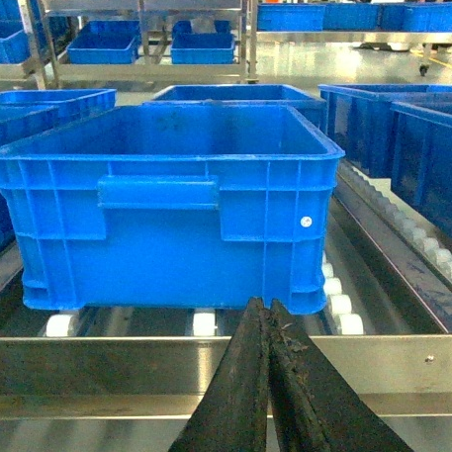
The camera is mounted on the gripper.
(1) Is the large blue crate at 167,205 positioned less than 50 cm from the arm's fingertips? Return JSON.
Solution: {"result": true}
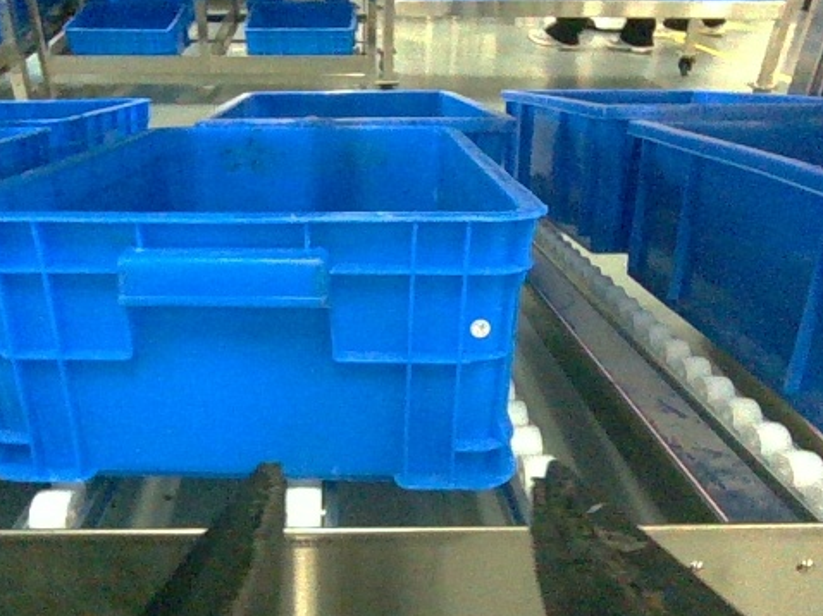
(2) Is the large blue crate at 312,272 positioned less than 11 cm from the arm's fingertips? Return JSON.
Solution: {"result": false}
